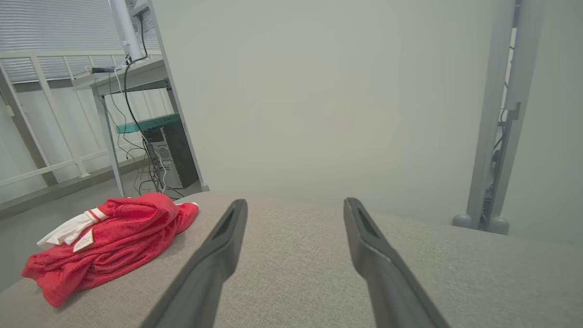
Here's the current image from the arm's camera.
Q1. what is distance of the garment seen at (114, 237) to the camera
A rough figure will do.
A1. 12 inches

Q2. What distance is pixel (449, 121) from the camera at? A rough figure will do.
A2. 20 inches

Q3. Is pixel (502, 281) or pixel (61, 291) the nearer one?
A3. pixel (502, 281)

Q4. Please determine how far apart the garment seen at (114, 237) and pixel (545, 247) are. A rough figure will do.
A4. 22 inches

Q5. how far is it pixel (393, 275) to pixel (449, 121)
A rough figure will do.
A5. 22 inches

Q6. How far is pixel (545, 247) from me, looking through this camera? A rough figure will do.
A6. 11 inches

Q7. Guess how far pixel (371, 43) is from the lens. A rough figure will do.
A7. 21 inches

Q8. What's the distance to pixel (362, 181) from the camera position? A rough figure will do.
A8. 26 inches

